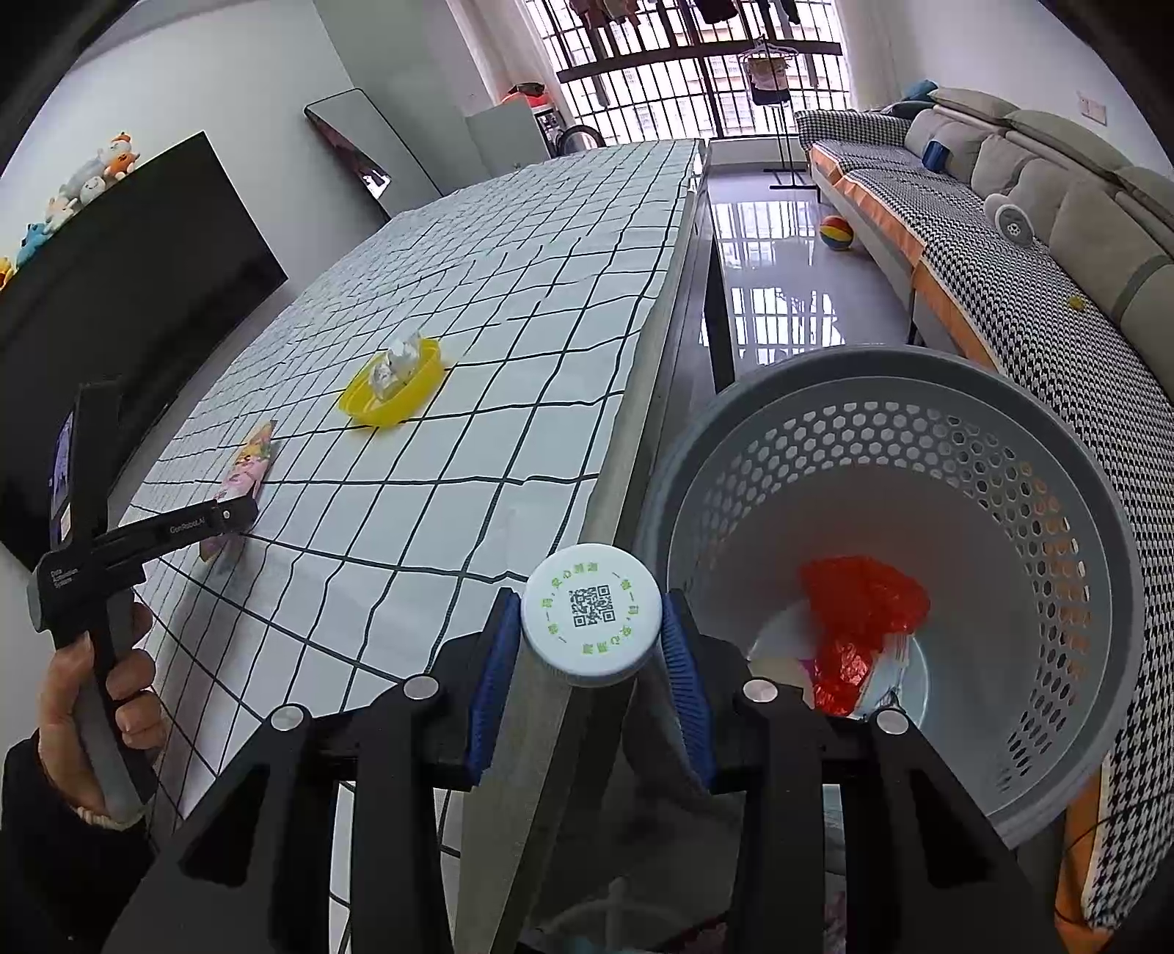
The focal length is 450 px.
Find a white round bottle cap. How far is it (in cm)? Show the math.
Position in the image: (591, 624)
Edge pixels: (540, 660), (644, 567)
Apparent size = sqrt((644 - 540)**2 + (660 - 567)**2) = 140 px
Physical size ~ 3.6 cm
Distance from the camera = focal length * physical size / apparent size = 450 * 3.6 / 140 = 11.6 cm
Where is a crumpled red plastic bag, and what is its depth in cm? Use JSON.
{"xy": [858, 616], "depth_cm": 28.5}
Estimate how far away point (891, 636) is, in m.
0.29
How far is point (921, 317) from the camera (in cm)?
93.2
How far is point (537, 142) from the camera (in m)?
1.68
